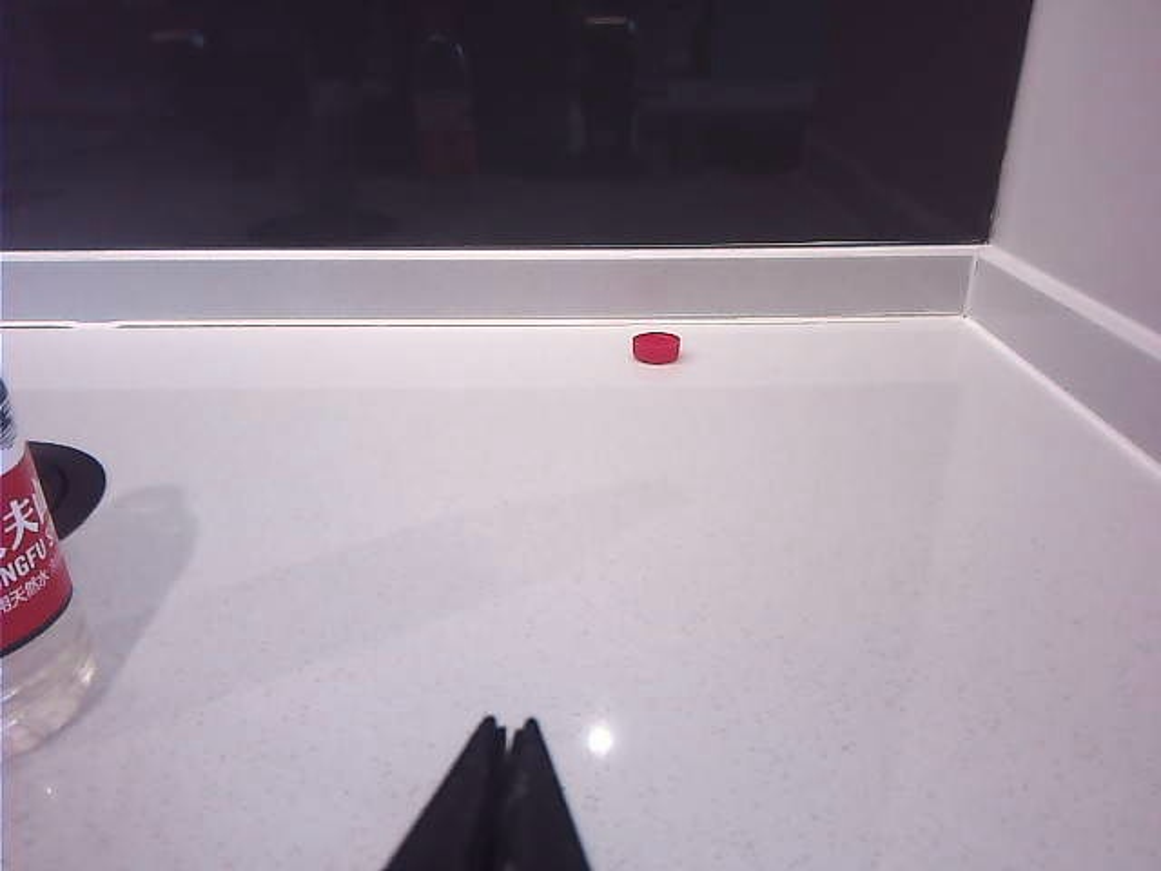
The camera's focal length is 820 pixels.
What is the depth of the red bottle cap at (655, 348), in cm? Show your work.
Physical size ≈ 3.2 cm
Endpoints: (634, 348), (679, 348)
Size in pixels = 679 - 634 = 45 px
Depth = focal length * physical size / size in pixels = 820 * 3.2 / 45 = 58.3 cm
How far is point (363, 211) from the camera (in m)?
0.635
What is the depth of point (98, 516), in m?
0.383
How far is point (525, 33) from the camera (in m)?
0.585
